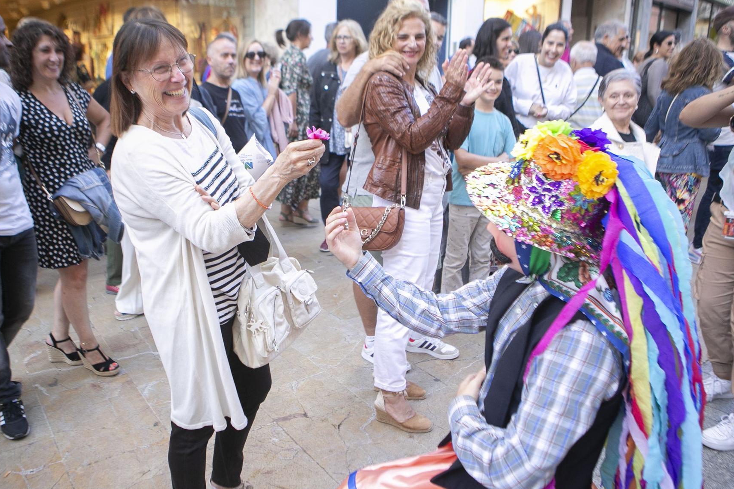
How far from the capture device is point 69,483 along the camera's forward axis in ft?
8.13

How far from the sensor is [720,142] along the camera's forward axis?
5654mm

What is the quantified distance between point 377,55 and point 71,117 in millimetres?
1783

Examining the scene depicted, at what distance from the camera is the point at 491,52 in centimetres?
514

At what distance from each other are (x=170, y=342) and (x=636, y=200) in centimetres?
142

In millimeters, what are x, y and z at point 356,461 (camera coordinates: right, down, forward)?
(-50, 1047, 2698)

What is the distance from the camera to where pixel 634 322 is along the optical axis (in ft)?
4.03

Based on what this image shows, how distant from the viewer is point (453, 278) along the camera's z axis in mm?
4172

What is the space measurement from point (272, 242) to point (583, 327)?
48.6 inches

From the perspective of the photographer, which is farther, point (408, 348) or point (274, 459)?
point (408, 348)

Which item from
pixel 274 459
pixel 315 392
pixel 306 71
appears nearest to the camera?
pixel 274 459

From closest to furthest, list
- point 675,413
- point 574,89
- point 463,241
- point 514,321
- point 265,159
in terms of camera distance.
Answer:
point 675,413 < point 514,321 < point 265,159 < point 463,241 < point 574,89

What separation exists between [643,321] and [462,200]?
282cm

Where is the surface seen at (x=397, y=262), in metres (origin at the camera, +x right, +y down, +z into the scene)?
(0.16, 0.09, 2.96)

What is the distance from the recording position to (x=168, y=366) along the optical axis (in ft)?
5.95

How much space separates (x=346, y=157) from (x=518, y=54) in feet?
6.75

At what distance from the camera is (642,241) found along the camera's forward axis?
1.26 m

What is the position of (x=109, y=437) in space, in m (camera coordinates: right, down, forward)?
(-1.30, 0.97, 2.81)

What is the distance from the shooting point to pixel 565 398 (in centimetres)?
129

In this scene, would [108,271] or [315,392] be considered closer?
[315,392]

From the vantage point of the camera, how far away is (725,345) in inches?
119

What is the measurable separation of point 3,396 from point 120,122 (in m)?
1.86

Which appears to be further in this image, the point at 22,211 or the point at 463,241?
the point at 463,241
